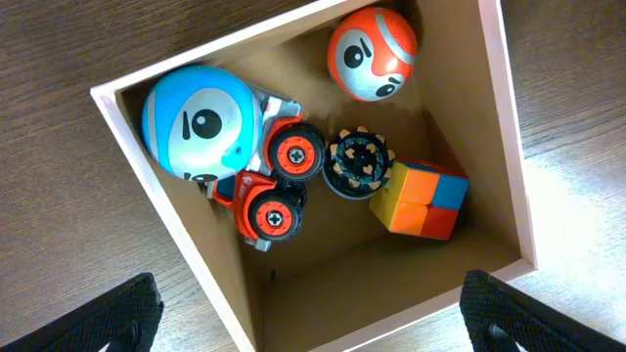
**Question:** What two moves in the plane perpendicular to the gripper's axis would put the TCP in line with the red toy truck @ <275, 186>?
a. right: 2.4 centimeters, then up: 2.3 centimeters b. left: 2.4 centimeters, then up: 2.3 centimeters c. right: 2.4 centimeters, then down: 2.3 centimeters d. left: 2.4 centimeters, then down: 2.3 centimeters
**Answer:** d.

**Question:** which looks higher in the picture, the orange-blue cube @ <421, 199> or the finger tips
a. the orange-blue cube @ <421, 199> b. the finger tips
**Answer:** a.

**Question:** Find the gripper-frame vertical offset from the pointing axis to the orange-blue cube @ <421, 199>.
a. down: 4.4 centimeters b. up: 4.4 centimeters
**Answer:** a.

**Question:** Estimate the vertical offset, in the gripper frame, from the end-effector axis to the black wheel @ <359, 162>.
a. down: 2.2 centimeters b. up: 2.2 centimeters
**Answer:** a.

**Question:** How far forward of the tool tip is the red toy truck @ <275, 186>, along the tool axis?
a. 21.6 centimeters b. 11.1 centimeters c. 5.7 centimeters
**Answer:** b.

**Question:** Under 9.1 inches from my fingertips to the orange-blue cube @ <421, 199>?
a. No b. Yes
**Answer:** b.

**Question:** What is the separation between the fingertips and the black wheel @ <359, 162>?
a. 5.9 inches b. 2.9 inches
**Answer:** a.

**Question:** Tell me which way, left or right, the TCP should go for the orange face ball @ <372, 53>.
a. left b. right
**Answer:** b.

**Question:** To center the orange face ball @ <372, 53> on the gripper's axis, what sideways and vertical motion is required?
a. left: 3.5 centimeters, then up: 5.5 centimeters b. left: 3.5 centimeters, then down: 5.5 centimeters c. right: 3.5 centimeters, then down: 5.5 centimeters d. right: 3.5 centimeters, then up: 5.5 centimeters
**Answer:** d.

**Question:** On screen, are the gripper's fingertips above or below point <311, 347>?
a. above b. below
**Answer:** a.

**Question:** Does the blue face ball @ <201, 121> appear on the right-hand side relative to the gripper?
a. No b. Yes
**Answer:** a.

